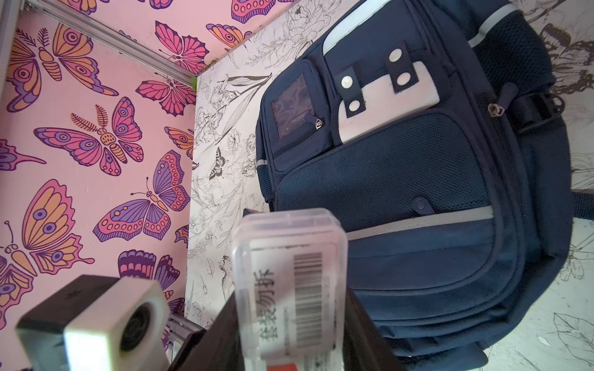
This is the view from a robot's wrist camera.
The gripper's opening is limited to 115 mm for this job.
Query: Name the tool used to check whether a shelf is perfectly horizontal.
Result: A spirit level
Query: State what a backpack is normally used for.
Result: It is used for carrying belongings on a person's back.
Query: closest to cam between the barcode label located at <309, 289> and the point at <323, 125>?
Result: barcode label located at <309, 289>
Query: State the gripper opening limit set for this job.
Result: The gripper opening limit is 115 mm.
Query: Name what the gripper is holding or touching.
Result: A clear plastic box with a label
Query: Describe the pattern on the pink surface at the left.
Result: It is covered with butterflies in purple, orange and pink.
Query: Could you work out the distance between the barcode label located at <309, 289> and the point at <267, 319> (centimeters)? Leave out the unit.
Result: 1.9
